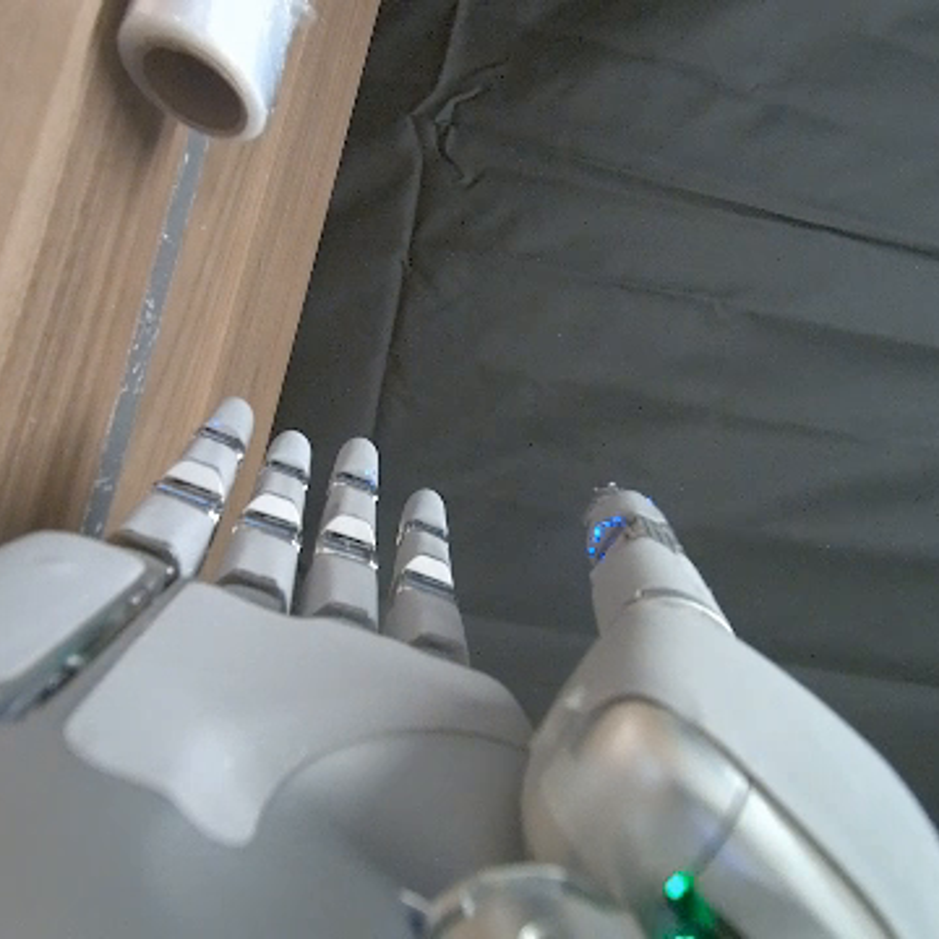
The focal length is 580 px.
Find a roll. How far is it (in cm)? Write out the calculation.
Pixel: (202, 48)
Edges: (126, 69), (283, 69)
Apparent size = 283 - 126 = 157 px
Actual size ≈ 4.7 cm
Distance = focal length · actual size / apparent size = 580 · 4.7 / 157 = 17.4 cm
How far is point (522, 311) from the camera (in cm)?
51.1
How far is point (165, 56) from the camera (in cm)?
17.6
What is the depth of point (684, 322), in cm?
51.9
